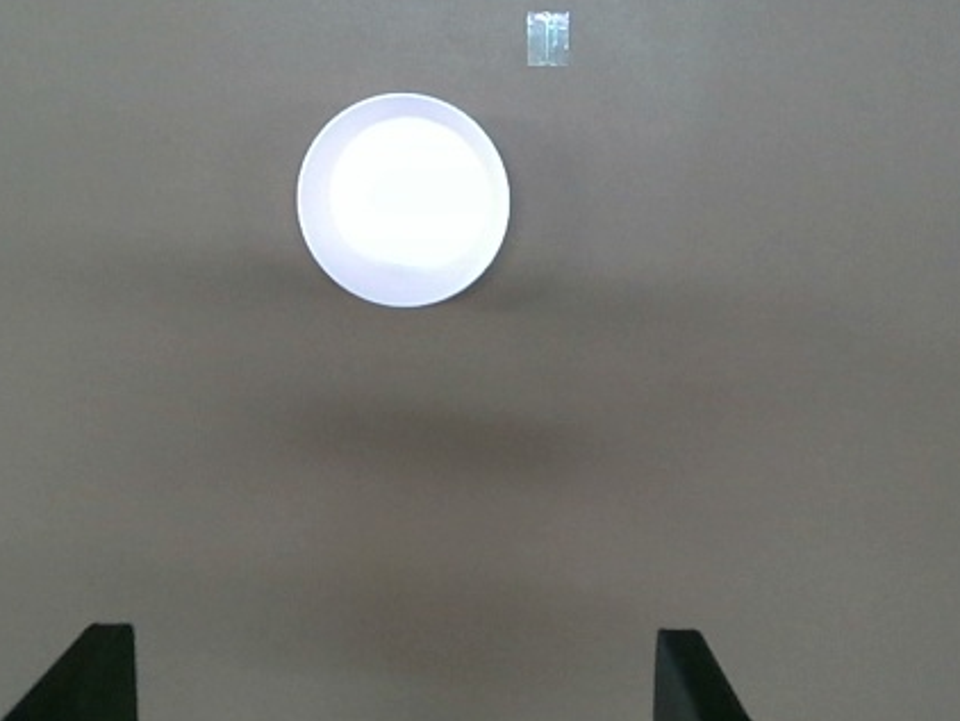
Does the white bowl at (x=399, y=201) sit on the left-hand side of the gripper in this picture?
yes

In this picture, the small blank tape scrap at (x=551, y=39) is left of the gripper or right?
right

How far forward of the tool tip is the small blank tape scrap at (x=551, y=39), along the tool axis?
37.4 centimetres

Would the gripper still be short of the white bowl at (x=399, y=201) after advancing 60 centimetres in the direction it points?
no

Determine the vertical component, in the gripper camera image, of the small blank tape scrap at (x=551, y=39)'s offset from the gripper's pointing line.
19.1 centimetres up

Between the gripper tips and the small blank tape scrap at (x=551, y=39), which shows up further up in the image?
the small blank tape scrap at (x=551, y=39)

